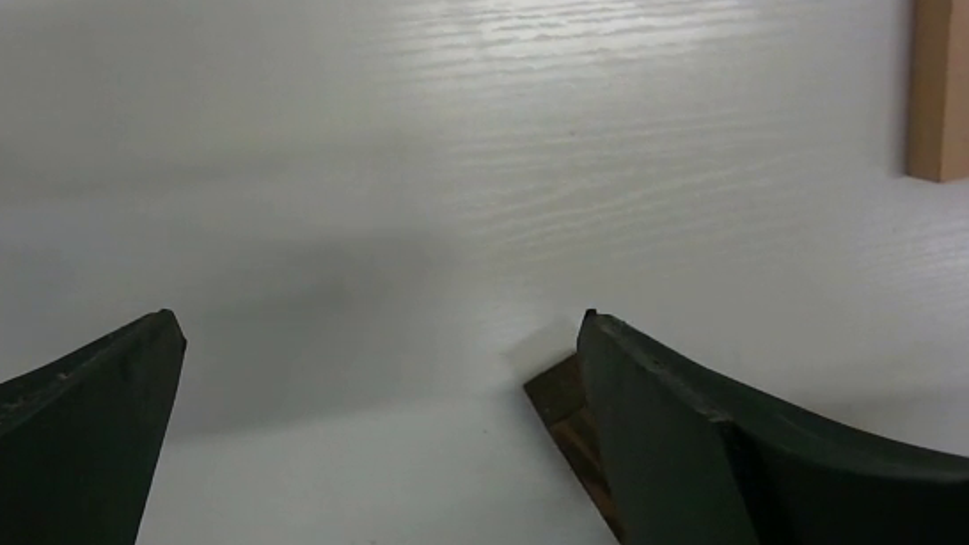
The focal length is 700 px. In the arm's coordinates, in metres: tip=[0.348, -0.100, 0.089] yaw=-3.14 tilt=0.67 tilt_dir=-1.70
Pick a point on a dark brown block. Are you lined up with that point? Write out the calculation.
Dark brown block: at (558, 410)
Spot straight below the gripper: (360, 247)
Gap right in the image ≈ 0.063 m
Gap up in the image ≈ -0.053 m
Image right, in the arm's axes = (cos(yaw), sin(yaw)) = (cos(-3.14), sin(-3.14)) = (-1.000, -0.002)
Image up, in the arm's axes = (-sin(yaw), cos(yaw)) = (0.002, -1.000)
Move = gap right × image right + gap up × image up = 0.063 × (-1.000, -0.002) + (-0.053) × (0.002, -1.000) = (-0.063, 0.053) m
Target = tip + move = (0.348, -0.100) + (-0.063, 0.053) = (0.285, -0.047) m
Length of the move = √((-0.063)² + 0.053²) = 0.082 m
Lined up (within 0.02 m)? 0.082 ≥ 0.02, so no
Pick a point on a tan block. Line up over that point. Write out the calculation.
Tan block: at (941, 64)
Spot straight below the gripper: (360, 247)
Gap right in the image ≈ 0.189 m
Gap up in the image ≈ 0.058 m
Image right, in the arm's axes = (cos(yaw), sin(yaw)) = (cos(-3.14), sin(-3.14)) = (-1.000, -0.002)
Image up, in the arm's axes = (-sin(yaw), cos(yaw)) = (0.002, -1.000)
Move = gap right × image right + gap up × image up = 0.189 × (-1.000, -0.002) + 0.058 × (0.002, -1.000) = (-0.189, -0.058) m
Target = tip + move = (0.348, -0.100) + (-0.189, -0.058) = (0.159, -0.158) m
Length of the move = √((-0.189)² + (-0.058)²) = 0.198 m
Lined up before moving (within 0.02 m)? 0.198 ≥ 0.02, so no
